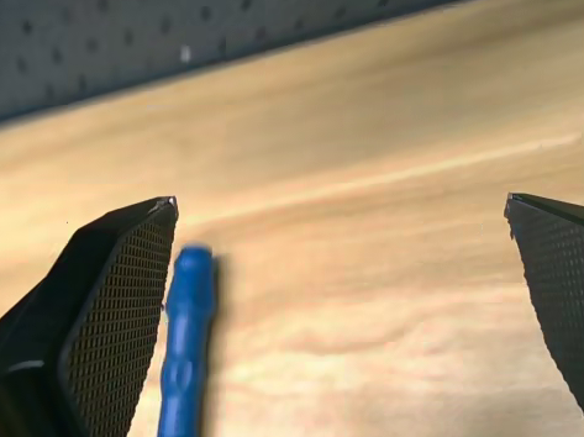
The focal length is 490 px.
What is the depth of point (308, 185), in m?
0.24
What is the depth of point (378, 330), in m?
0.20
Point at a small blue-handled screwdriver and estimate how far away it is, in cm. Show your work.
Pixel: (190, 296)
Endpoints: (165, 352), (205, 355)
Size in the image = sqrt((205 - 165)**2 + (355 - 352)**2) = 40 px
Real size ~ 1.6 cm
Depth = focal length * real size / size in the image = 490 * 1.6 / 40 = 19.6 cm
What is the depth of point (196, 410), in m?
0.19
